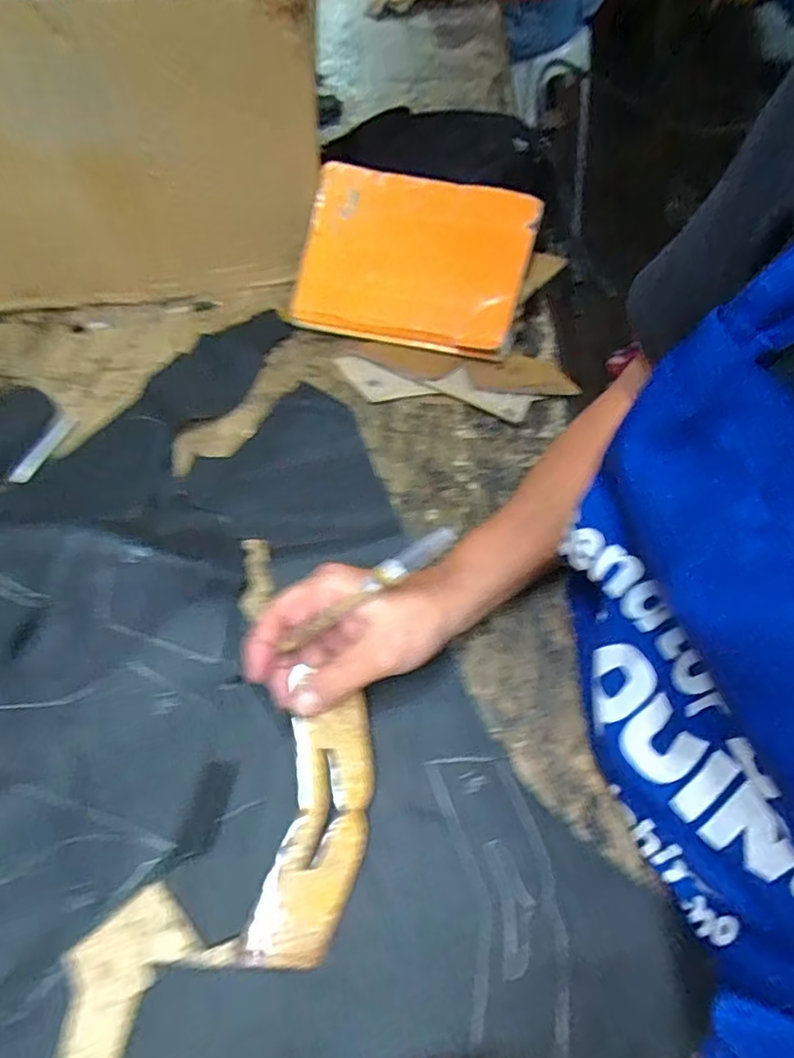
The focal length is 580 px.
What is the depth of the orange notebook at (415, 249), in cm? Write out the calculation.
Edge pixels: (306, 241), (525, 278)
True size ≈ 19.4 cm
Size in pixels = √((525 - 306)² + (278 - 241)²) = 222 px
Depth = focal length · true size / size in pixels = 580 · 19.4 / 222 = 50.7 cm
